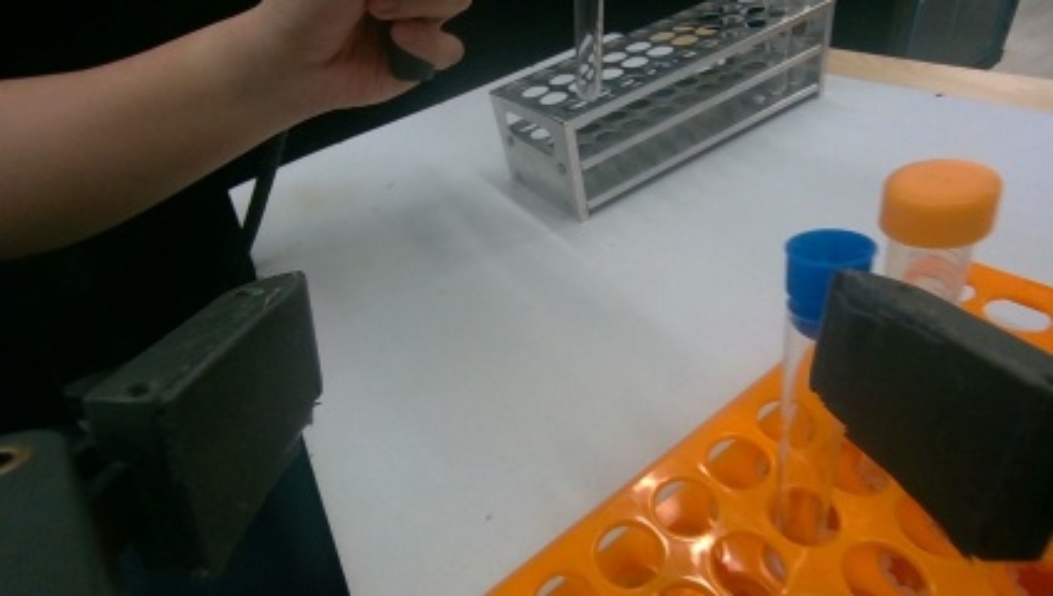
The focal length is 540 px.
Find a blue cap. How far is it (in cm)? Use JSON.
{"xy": [823, 252], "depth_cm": 10.8}
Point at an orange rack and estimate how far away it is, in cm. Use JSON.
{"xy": [681, 537], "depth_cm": 15.1}
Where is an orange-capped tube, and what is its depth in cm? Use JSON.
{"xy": [942, 197], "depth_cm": 11.2}
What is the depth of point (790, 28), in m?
0.395
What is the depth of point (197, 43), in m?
0.292
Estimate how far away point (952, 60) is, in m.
1.577
